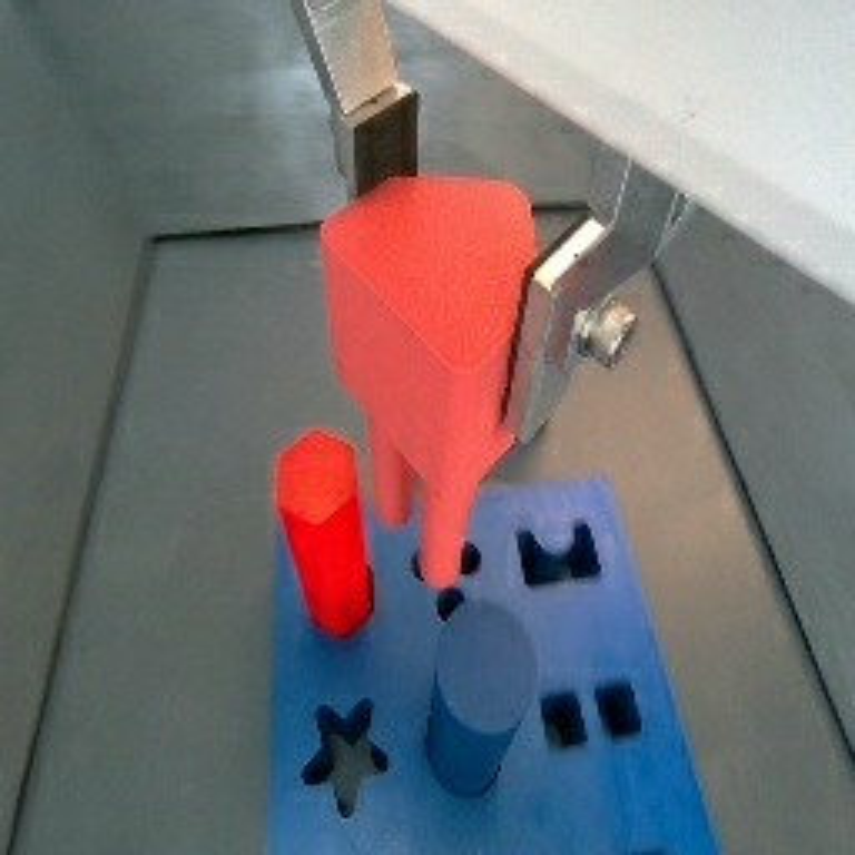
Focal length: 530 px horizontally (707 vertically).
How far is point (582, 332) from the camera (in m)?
0.111
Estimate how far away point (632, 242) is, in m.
0.099
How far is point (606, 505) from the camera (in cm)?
35.6
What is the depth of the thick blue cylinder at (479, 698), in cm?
19.8
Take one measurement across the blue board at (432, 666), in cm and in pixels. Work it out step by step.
True size ~ 22.7 cm
Edges: (275, 666), (662, 666)
Apparent size = 662 - 275 = 387 px
